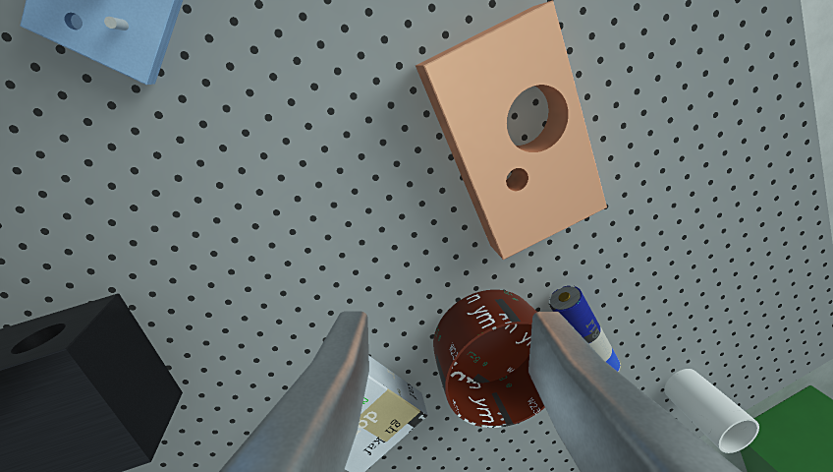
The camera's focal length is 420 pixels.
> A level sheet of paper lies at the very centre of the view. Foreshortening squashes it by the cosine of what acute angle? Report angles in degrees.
approx. 24 degrees
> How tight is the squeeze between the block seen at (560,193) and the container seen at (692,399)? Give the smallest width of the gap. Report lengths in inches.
approx. 6.9 in
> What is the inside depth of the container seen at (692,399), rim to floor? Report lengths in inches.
approx. 1.9 in
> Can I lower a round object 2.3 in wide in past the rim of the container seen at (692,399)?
nope
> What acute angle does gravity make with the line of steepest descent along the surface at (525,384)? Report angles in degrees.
approx. 3 degrees
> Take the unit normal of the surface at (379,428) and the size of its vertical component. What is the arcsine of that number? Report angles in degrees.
approx. 90 degrees
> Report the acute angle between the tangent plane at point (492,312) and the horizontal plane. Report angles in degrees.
approx. 88 degrees
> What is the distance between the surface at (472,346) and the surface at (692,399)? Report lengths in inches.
approx. 6.7 in
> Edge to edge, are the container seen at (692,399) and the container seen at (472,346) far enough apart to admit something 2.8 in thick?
yep
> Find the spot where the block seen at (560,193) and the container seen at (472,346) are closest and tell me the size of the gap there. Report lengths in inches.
approx. 1.1 in
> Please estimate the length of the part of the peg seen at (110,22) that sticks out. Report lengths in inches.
approx. 0.4 in
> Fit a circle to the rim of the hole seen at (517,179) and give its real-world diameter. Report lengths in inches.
approx. 0.5 in
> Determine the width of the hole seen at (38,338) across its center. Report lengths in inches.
approx. 0.8 in
